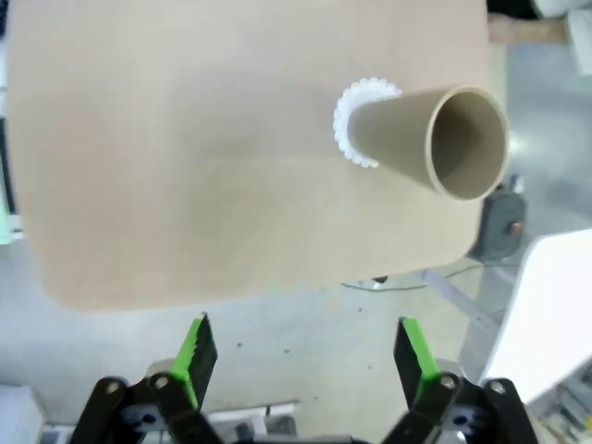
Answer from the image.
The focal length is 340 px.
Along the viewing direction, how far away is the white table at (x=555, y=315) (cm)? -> 65.9 cm
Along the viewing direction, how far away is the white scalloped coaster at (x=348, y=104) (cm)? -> 34.1 cm
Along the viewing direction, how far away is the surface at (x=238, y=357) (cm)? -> 142.4 cm
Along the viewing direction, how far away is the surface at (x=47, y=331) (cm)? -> 111.8 cm
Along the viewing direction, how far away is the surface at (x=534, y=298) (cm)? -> 59.4 cm
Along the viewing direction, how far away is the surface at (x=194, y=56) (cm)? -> 28.6 cm
